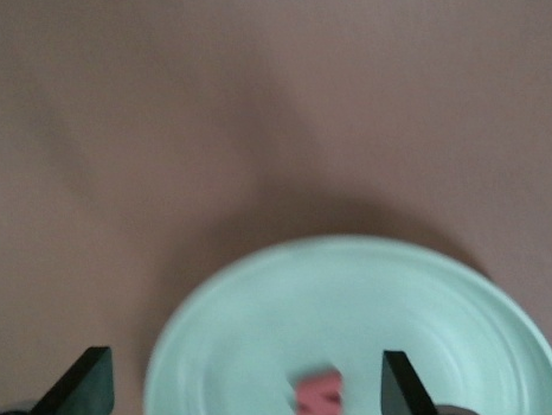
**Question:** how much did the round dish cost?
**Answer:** The photo doesn't show its price, so I can't tell.

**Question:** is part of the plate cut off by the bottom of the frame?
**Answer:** Yes, its lower part is out of view.

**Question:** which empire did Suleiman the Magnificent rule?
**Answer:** Suleiman the Magnificent ruled the Ottoman Empire.

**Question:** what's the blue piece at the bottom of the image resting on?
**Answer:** It's pinkish-red, not blue, and it's on the plate.

**Question:** distance camera the green plate at (x=468, y=312)
**Answer:** 21.4 cm

**Question:** Where along the depth axis is the spot at pixel (x=242, y=397), counting from the camera?
**Answer:** 24.2 cm

